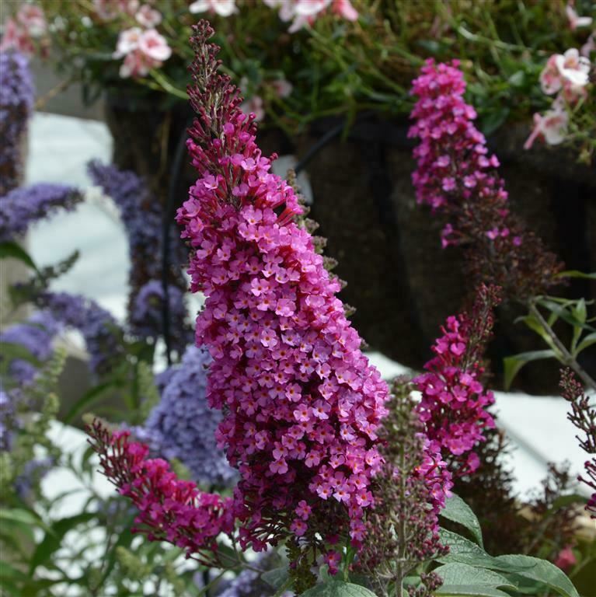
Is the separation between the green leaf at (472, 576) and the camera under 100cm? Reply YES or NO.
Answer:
YES.
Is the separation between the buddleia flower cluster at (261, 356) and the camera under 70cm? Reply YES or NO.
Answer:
YES.
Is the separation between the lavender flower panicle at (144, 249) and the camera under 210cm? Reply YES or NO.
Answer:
YES.
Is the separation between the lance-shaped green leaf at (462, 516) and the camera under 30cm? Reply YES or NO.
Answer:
NO.
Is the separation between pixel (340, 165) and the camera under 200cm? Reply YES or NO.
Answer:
YES.
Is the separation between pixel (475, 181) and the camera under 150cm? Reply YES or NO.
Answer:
YES.
